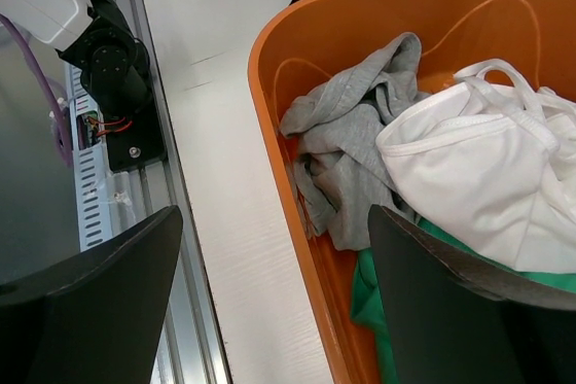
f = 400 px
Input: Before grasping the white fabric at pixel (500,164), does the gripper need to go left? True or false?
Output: false
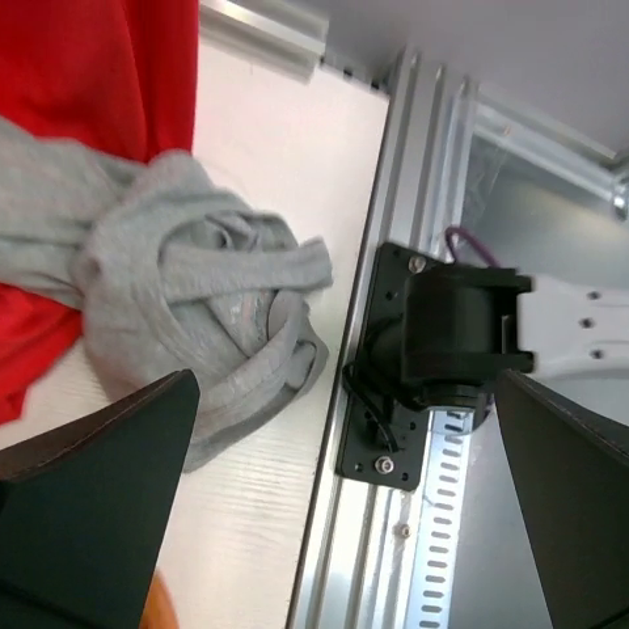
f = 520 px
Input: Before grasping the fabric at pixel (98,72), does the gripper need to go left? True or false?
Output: true
